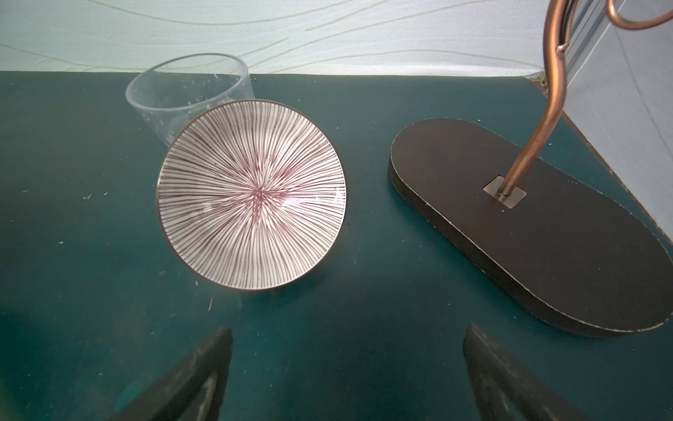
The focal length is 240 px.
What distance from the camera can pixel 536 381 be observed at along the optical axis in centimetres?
6.8

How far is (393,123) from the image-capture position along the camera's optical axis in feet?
0.958

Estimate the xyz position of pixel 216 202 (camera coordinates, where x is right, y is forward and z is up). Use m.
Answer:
(-0.086, 0.157, 0.001)

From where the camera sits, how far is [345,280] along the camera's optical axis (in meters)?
0.174

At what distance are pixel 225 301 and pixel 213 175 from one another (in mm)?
82

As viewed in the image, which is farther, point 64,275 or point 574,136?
point 574,136

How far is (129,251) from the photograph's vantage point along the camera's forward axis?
0.192 metres

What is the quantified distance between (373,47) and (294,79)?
126 mm

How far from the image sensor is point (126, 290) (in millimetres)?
173

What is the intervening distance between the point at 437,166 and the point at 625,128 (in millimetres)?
218

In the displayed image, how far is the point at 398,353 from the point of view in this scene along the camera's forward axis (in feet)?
0.478

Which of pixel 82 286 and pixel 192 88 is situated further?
pixel 192 88

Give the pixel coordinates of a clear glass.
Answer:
[182,91]

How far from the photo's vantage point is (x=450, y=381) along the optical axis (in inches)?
5.38

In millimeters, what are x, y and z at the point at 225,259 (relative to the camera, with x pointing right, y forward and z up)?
(-77, 152, -32)

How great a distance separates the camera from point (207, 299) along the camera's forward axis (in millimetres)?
168

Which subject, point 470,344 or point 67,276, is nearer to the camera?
point 470,344

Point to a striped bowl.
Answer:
[251,193]

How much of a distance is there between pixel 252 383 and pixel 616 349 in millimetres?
222
